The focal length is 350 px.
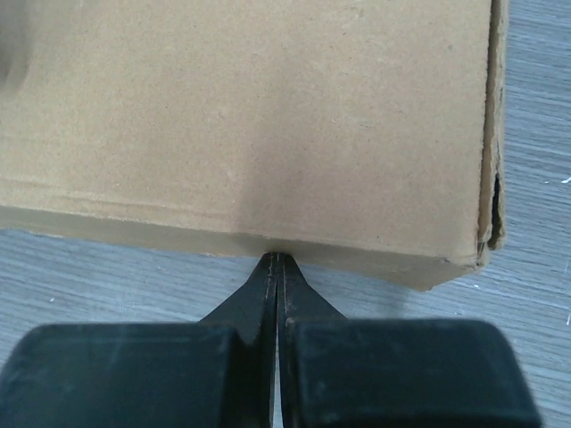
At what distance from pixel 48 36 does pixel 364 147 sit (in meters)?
0.12

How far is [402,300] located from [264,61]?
0.12m

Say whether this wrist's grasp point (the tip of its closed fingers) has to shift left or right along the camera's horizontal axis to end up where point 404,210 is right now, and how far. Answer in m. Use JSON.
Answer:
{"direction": "right", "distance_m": 0.042}

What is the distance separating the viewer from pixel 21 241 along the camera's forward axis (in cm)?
17.9

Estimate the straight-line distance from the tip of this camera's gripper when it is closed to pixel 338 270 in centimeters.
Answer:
3.6

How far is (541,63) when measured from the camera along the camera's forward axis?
175mm

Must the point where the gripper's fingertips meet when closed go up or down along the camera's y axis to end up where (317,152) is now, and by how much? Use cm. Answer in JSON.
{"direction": "up", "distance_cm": 4.0}

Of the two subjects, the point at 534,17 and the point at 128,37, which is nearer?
the point at 128,37

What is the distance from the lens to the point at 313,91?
4.65 inches

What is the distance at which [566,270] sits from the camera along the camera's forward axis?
0.16 meters

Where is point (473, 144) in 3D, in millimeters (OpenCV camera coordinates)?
(62, -24, 113)

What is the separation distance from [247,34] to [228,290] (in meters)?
0.11

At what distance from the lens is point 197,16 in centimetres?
12.5

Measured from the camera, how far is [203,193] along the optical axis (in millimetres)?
116

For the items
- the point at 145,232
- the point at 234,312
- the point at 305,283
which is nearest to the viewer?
the point at 234,312

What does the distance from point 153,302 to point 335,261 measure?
0.10m

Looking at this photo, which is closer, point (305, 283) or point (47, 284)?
point (305, 283)

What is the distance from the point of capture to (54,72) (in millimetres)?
126

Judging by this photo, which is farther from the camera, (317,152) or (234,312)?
(317,152)

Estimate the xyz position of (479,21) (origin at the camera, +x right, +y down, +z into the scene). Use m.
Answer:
(0.067, -0.067, 0.117)

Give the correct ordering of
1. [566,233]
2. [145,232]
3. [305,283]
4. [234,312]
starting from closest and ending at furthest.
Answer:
[234,312] → [305,283] → [145,232] → [566,233]

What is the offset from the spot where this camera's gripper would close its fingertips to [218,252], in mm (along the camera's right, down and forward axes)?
(-26, -2, 11)

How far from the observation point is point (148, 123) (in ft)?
0.40

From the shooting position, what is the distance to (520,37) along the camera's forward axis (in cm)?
17.8

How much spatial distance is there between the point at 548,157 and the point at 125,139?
0.627 feet

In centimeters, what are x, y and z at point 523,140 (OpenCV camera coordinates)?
(12.0, -3.8, 17.1)

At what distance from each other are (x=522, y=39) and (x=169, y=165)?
187mm
